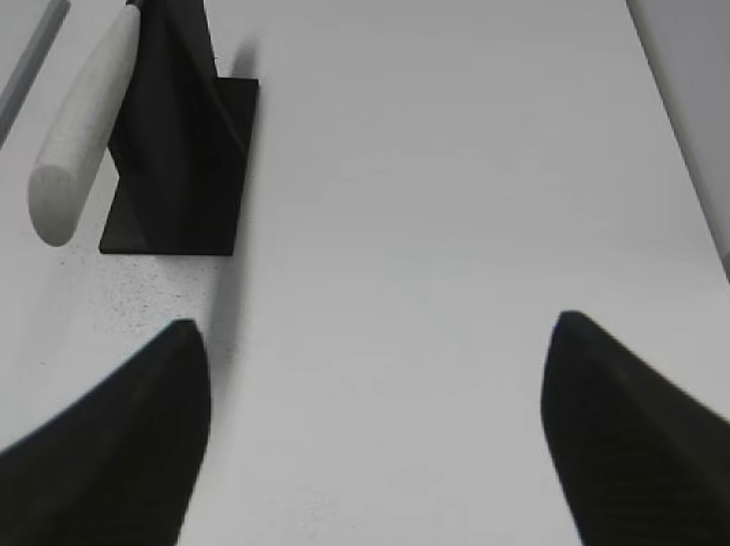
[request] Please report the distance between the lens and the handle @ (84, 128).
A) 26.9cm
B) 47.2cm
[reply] A)
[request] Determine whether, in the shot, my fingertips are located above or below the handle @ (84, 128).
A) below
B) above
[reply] A)
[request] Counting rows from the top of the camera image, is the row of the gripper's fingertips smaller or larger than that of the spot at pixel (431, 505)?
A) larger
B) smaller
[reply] B)
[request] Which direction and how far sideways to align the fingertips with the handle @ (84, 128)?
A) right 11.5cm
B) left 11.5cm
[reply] B)
